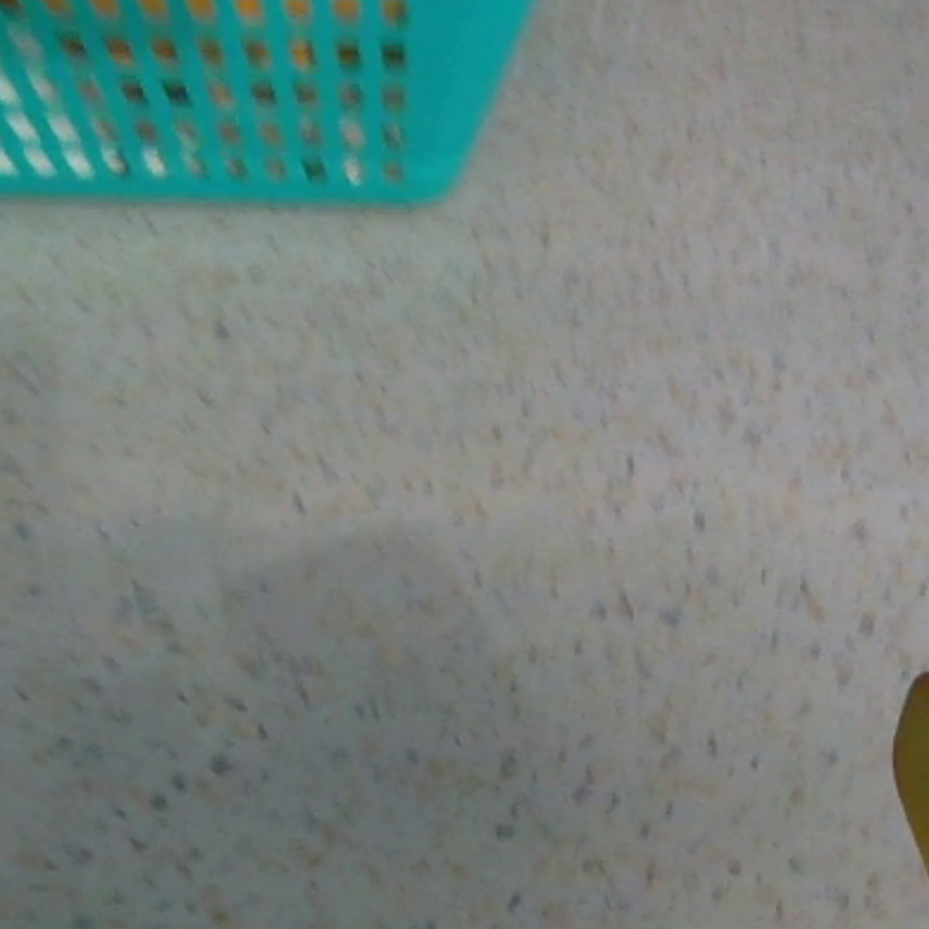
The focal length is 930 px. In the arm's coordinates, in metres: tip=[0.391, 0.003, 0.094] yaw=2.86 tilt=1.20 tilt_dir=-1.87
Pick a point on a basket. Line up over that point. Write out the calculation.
Basket: pixel (113, 51)
Going straight down, the gripper lands at: (406, 913)
Error right in the picture ≈ -0.075 m
Error up in the picture ≈ 0.162 m
Picture right, in the arm's axes = (cos(yaw), sin(yaw)) = (cos(2.86), sin(2.86)) = (-0.961, 0.278)
Picture up, in the arm's axes = (-sin(yaw), cos(yaw)) = (-0.278, -0.961)
Move = error right · picture right + error up · picture up = -0.075 · (-0.961, 0.278) + 0.162 · (-0.278, -0.961) = (0.027, -0.177) m
Target = tip + move = (0.391, 0.003) + (0.027, -0.177) = (0.418, -0.174) m
Distance to move = √(0.027² + (-0.177)²) = 0.179 m
Already lined up (within 0.02 m)? 0.179 ≥ 0.02, so no
